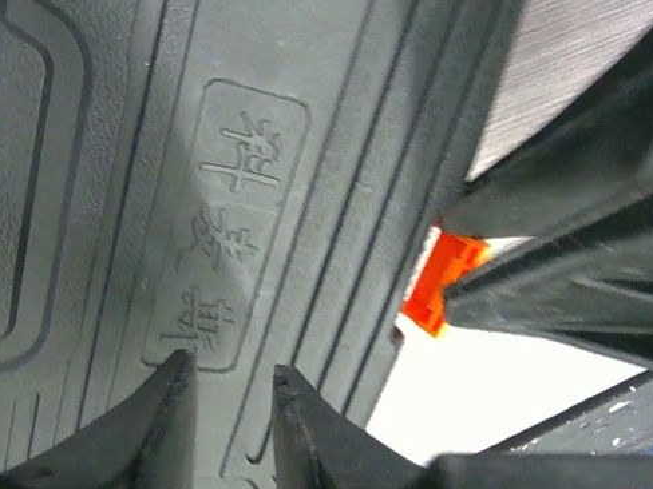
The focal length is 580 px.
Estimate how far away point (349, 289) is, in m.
0.170
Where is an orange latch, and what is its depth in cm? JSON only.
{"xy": [456, 255], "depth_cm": 19.3}
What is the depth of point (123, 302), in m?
0.154
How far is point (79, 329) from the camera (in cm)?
15.3
